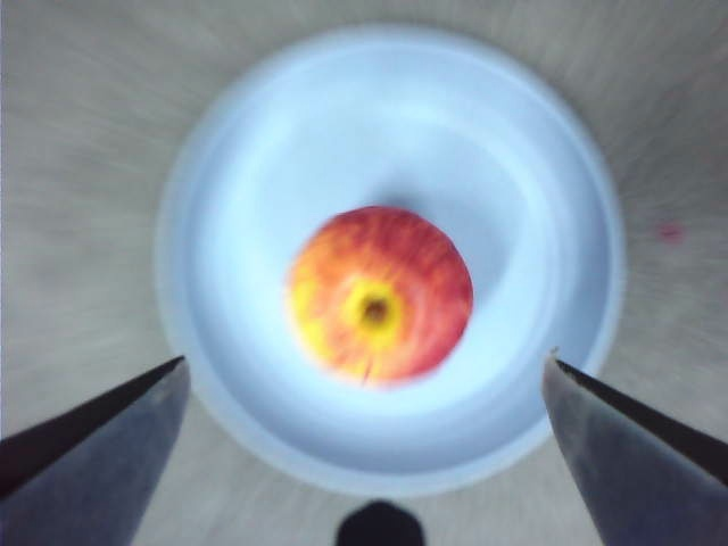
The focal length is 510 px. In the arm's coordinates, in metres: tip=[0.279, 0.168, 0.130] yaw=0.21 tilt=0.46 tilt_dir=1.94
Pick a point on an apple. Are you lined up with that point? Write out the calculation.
Apple: at (380, 287)
Going straight down, the gripper lands at: (382, 354)
Gap right in the image: about -0.001 m
Gap up in the image: about 0.025 m
Image right, in the arm's axes = (cos(yaw), sin(yaw)) = (cos(0.21), sin(0.21)) = (0.978, 0.208)
Image up, in the arm's axes = (-sin(yaw), cos(yaw)) = (-0.208, 0.978)
Move = gap right * image right + gap up * image up = -0.001 * (0.978, 0.208) + 0.025 * (-0.208, 0.978) = (-0.006, 0.024) m
New position = tip + move = (0.279, 0.168) + (-0.006, 0.024) = (0.273, 0.192) m
Length of the move = sqrt((-0.006)^2 + 0.024^2) = 0.025 m
Lined up (within 0.02 m)? 0.025 >= 0.02, so no
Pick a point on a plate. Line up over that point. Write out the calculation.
Plate: at (421, 120)
Going straight down, the gripper lands at: (382, 354)
Gap right in the image: about 0.015 m
Gap up in the image: about 0.108 m
Image right, in the arm's axes = (cos(yaw), sin(yaw)) = (cos(0.21), sin(0.21)) = (0.978, 0.208)
Image up, in the arm's axes = (-sin(yaw), cos(yaw)) = (-0.208, 0.978)
Move = gap right * image right + gap up * image up = 0.015 * (0.978, 0.208) + 0.108 * (-0.208, 0.978) = (-0.008, 0.109) m
New position = tip + move = (0.279, 0.168) + (-0.008, 0.109) = (0.271, 0.277) m
Length of the move = sqrt((-0.008)^2 + 0.109^2) = 0.109 m
Lined up to begin with (within 0.02 m)? 0.109 >= 0.02, so no
